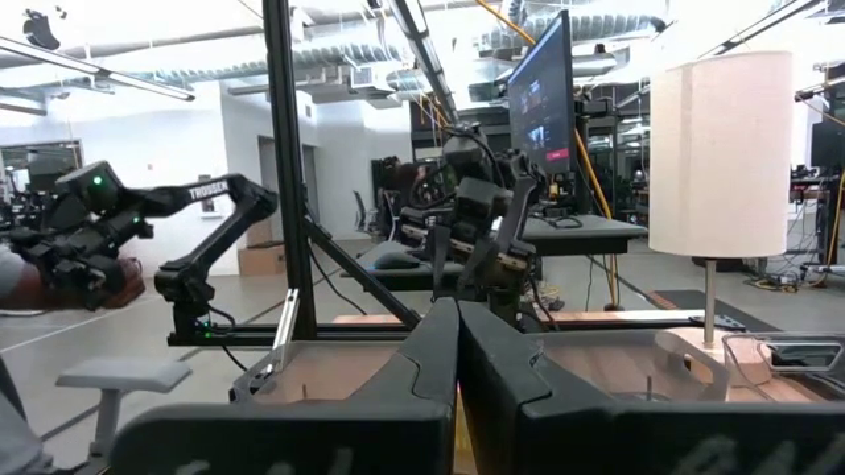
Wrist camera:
1. A tool is carried from the monitor near x=541, y=100 straight over to the white cylinder near x=722, y=103. Does it head left or right in the picture?
right
2. After swapping the positions of the white cylinder near x=722, y=103 and the monitor near x=541, y=100 in an editor, which side of the monitor near x=541, y=100 is the white cylinder near x=722, y=103 on, right or left?
left
